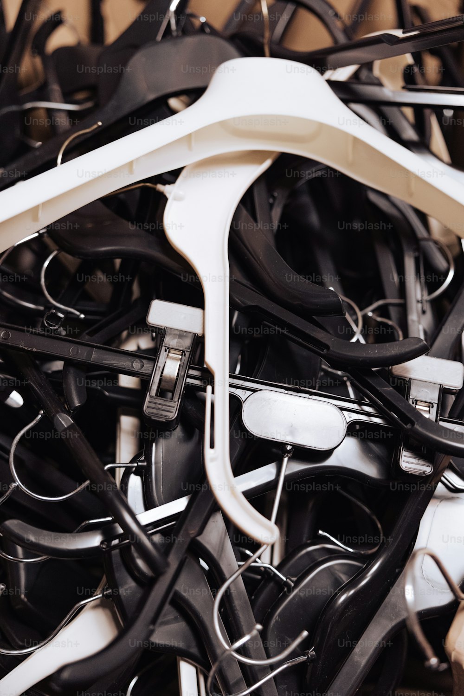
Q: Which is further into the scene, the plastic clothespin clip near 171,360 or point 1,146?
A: point 1,146
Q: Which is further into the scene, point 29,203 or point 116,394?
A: point 116,394
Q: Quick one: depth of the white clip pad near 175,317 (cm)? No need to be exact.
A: 41 cm
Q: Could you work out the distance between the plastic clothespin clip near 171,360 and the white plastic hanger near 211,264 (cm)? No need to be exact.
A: 6 cm
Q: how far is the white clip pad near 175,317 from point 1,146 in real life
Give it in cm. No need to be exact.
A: 26 cm
